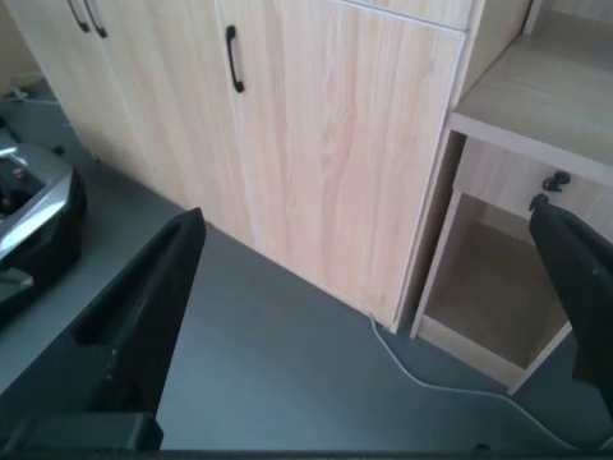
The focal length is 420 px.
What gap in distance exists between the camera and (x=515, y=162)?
0.558 metres

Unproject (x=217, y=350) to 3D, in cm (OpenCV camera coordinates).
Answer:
(-21.6, 29.7, 102.9)

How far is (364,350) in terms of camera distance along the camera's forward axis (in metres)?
1.008

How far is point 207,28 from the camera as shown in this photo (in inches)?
28.55

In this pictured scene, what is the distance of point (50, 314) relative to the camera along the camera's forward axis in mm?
1109

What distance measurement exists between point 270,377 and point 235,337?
0.137 meters

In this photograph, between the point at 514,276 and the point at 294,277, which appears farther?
the point at 294,277

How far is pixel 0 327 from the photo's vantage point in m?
1.097

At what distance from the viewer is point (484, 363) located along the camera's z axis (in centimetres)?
93.0

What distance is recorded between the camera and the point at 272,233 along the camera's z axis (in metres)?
1.010

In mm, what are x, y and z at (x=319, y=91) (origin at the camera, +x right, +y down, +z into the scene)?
(22, -219, 665)

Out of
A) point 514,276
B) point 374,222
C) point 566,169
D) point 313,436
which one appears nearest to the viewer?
point 566,169

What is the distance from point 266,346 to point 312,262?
24.2 centimetres

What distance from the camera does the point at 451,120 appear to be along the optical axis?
56.8cm

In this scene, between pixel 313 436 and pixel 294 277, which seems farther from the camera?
pixel 294 277

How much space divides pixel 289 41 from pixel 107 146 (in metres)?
0.826

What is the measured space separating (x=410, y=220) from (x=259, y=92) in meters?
0.348

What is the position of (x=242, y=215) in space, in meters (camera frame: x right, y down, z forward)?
(-0.158, -0.035, 1.043)

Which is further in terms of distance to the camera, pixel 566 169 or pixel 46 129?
pixel 46 129

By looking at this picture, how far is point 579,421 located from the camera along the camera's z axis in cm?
88.0

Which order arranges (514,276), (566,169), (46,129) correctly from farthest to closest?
(46,129)
(514,276)
(566,169)

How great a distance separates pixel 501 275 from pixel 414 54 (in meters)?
0.662

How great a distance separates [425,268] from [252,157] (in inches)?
17.16
